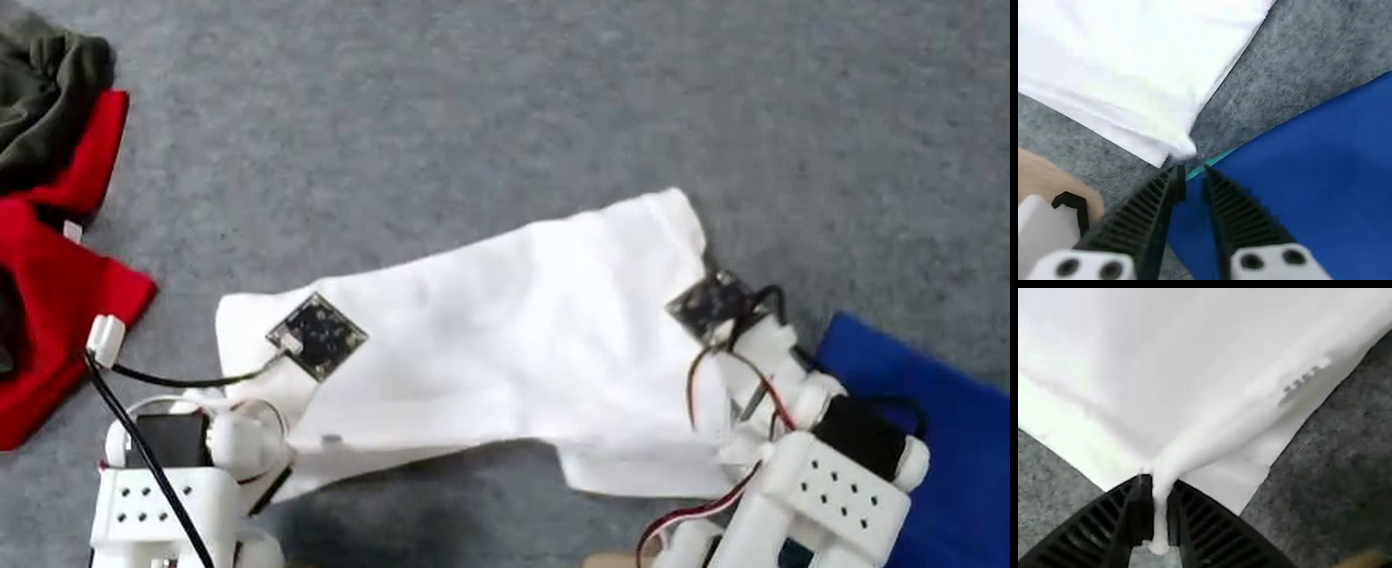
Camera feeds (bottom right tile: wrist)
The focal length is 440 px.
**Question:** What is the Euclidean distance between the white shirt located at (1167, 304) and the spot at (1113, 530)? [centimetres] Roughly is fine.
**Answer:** Approx. 7 cm.

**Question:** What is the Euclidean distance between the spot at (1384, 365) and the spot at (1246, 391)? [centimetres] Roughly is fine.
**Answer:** Approx. 4 cm.

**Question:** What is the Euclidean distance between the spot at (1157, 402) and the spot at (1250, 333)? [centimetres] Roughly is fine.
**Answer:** Approx. 3 cm.

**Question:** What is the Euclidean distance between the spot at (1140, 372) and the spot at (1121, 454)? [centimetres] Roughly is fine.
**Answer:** Approx. 3 cm.

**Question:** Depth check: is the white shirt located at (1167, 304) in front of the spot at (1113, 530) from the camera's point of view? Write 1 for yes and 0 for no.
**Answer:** 0

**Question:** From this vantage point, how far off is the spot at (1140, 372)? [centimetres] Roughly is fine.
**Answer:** Approx. 14 cm.

